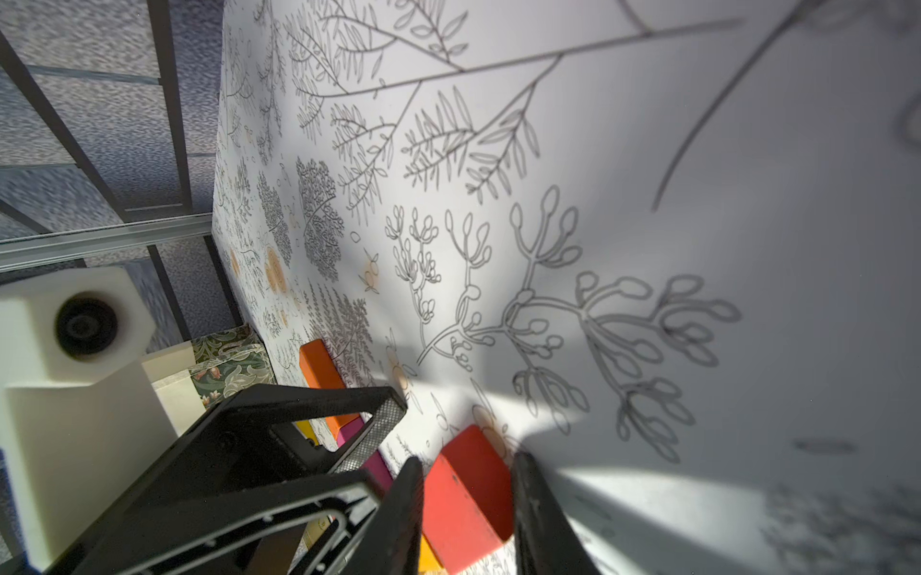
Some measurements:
Where's the red block at pixel (466,493) relative to you, gripper frame, all three ways in cm? Answer: 0.0 cm to the right; 0.6 cm down; 0.1 cm back.
